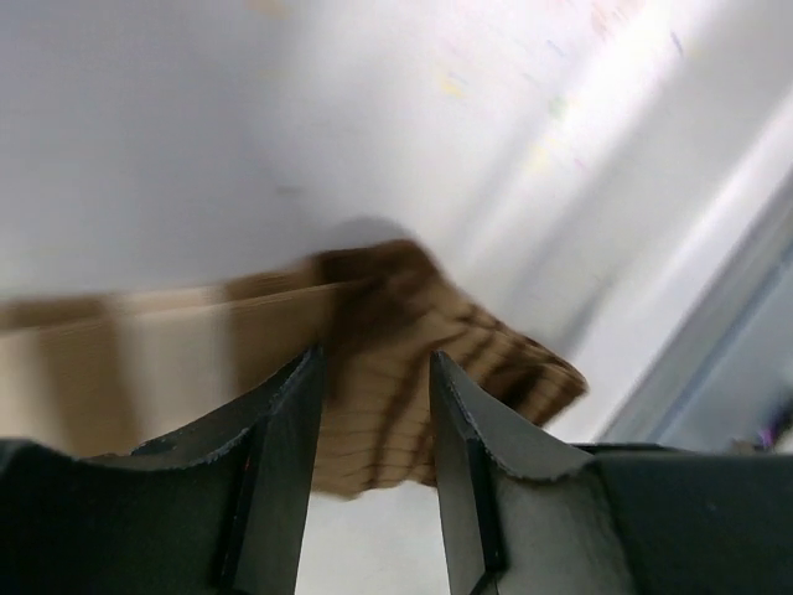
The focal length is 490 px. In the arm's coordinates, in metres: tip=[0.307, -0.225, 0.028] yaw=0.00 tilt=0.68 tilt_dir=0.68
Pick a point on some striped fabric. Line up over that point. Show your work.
Striped fabric: at (105, 372)
Going straight down, the gripper lands at: (352, 335)
Offset right in the picture ≈ -0.070 m
Offset up in the picture ≈ 0.011 m (as if seen from straight overhead; perspective puts the point's pixel below the landing spot)
Picture right, in the arm's axes = (cos(yaw), sin(yaw)) = (cos(0.00), sin(0.00)) = (1.000, 0.000)
Picture up, in the arm's axes = (-sin(yaw), cos(yaw)) = (0.000, 1.000)
Move = offset right × picture right + offset up × picture up = -0.070 × (1.000, 0.000) + 0.011 × (0.000, 1.000) = (-0.070, 0.011) m
Goal = tip + move = (0.307, -0.225) + (-0.070, 0.011) = (0.237, -0.214) m
Distance to move = √((-0.070)² + 0.011²) = 0.071 m
Lined up to begin with (within 0.02 m)? 0.071 ≥ 0.02, so no
